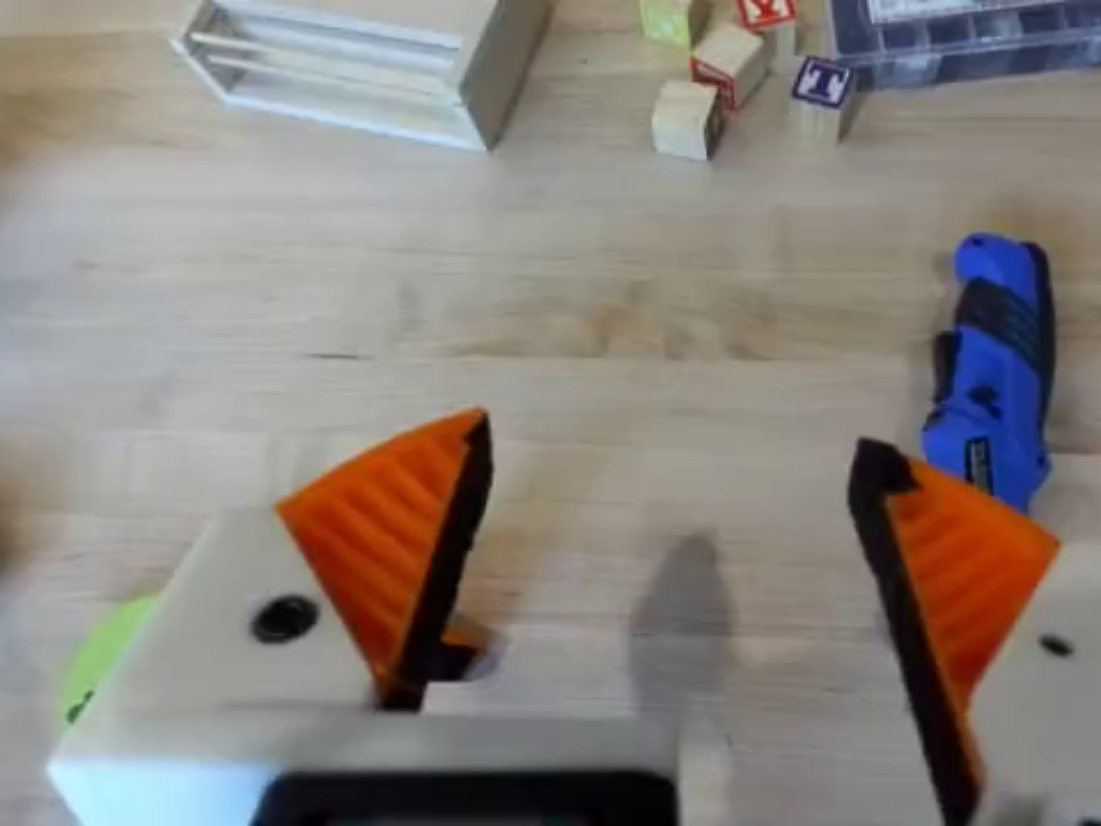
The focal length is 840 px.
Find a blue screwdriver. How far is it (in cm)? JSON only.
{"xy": [1001, 379], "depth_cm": 37.7}
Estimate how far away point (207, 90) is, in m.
0.533
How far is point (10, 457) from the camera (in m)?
0.462
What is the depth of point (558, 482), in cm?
42.3
